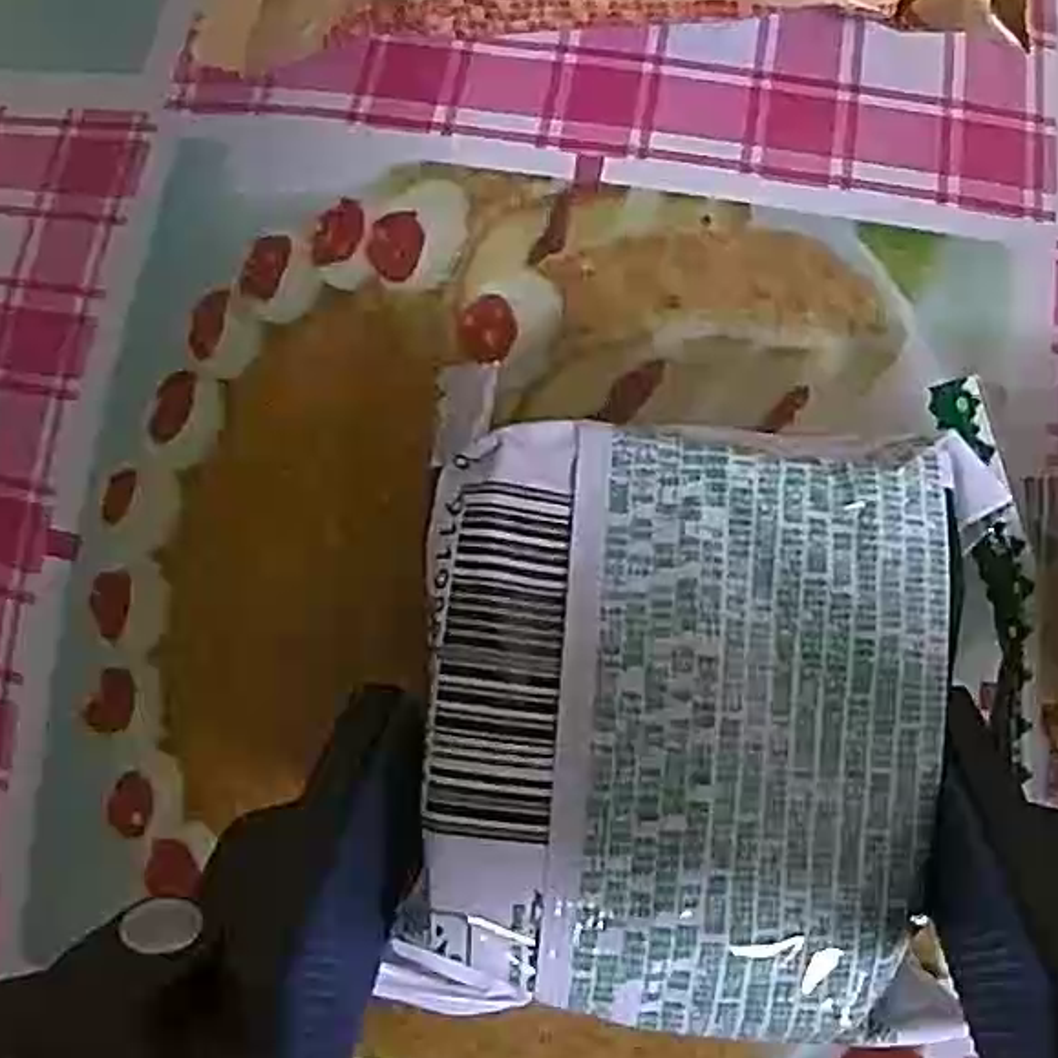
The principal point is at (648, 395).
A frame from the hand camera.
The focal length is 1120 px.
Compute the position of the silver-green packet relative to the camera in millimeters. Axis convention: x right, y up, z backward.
(3, -24, -100)

